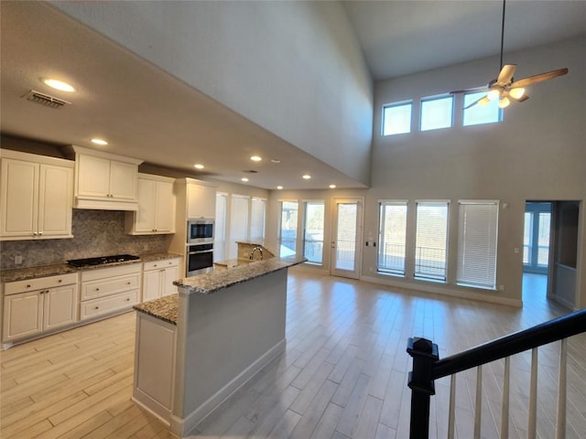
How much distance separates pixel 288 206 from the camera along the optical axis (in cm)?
826

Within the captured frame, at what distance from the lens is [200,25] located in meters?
1.75

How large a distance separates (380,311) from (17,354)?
5089mm

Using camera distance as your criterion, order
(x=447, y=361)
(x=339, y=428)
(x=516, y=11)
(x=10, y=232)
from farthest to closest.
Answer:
(x=516, y=11)
(x=10, y=232)
(x=339, y=428)
(x=447, y=361)

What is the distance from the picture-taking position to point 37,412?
2.07 metres

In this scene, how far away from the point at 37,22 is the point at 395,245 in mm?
6888

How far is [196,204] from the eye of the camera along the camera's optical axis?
5.07m

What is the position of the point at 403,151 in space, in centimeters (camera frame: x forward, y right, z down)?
(650, 287, -177)

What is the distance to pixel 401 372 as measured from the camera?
2.80 metres

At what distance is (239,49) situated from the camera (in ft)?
6.83

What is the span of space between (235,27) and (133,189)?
323 cm

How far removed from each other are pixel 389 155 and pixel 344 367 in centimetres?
548

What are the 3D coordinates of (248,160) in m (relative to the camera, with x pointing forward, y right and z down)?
(3.87, -0.69, -0.91)

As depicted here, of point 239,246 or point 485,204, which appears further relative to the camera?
point 485,204

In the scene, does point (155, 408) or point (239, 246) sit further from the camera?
point (239, 246)

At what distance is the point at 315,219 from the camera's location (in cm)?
785

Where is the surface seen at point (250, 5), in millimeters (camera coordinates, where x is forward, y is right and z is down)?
(2137, -364, -1834)

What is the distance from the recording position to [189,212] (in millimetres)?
4926

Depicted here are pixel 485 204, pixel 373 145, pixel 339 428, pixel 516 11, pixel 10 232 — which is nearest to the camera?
pixel 339 428

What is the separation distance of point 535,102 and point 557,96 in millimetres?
342

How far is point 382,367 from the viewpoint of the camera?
9.49ft

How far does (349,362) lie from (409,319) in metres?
1.92

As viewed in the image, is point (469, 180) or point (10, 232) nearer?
point (10, 232)
